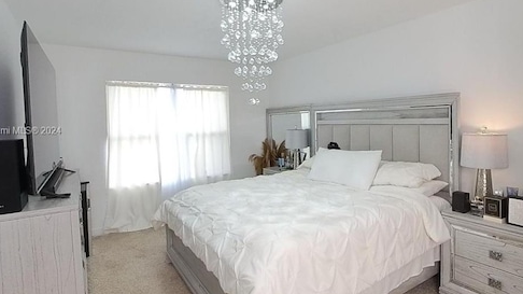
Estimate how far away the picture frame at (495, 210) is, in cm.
230.4
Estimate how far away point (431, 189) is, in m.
2.87
